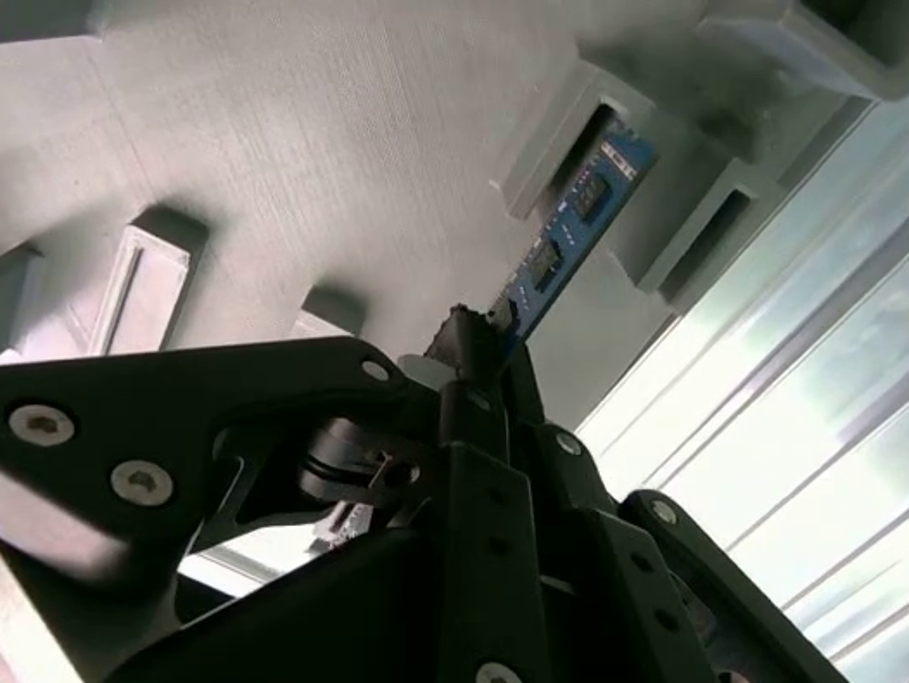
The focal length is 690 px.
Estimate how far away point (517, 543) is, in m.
0.09
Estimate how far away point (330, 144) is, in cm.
16.8
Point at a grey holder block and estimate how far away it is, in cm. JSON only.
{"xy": [163, 242], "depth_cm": 17.0}
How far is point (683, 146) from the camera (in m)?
0.16
